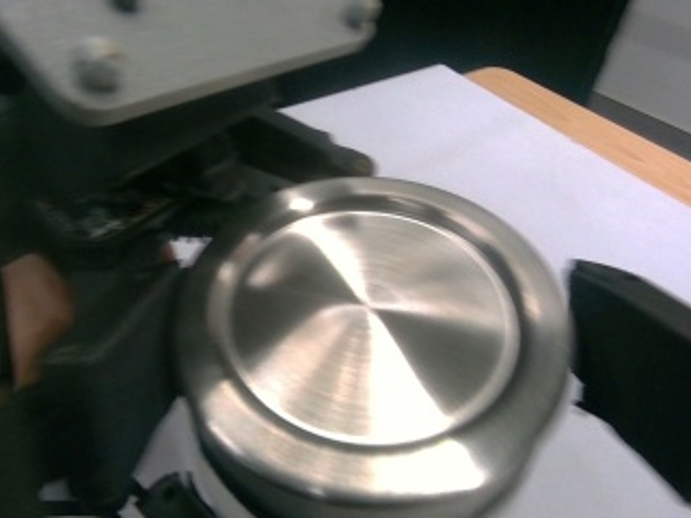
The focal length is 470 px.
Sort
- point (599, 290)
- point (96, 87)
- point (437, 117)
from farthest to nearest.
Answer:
1. point (437, 117)
2. point (599, 290)
3. point (96, 87)

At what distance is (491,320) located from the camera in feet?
0.300

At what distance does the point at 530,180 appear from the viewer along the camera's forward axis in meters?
0.411

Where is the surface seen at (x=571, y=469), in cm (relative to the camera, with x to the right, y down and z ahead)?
(11.4, 10.6, 23.9)

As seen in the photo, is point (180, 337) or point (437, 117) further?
point (437, 117)

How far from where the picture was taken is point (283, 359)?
85 mm

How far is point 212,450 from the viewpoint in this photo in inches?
3.10

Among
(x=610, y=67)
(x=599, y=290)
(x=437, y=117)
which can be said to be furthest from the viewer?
(x=610, y=67)

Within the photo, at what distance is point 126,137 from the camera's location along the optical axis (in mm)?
76

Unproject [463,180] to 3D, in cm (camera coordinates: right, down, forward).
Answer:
(10.1, -6.8, 40.7)

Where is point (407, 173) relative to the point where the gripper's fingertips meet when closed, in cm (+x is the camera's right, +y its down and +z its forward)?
(4.8, -8.1, 29.7)

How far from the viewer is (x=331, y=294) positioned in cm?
9.3

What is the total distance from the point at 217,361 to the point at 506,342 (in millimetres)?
53

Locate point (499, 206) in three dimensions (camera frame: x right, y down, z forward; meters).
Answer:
(0.125, -0.043, 0.385)

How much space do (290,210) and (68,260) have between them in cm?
5.2

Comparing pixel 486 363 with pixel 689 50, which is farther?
pixel 689 50

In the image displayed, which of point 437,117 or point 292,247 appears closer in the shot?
point 292,247

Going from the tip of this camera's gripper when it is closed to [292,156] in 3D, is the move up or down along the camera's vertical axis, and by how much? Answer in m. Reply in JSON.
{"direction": "up", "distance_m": 0.036}

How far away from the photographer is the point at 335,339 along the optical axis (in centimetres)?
8.8

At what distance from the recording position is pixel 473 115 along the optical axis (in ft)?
1.590

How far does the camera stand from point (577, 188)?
0.405 metres

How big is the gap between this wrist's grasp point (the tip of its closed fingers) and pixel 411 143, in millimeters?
354

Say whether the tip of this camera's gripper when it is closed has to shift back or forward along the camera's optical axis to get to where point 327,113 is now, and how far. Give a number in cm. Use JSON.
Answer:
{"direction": "forward", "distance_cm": 36.1}

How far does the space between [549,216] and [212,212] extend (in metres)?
0.326

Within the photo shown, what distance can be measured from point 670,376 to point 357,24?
0.079 m

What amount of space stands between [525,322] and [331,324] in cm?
3.5
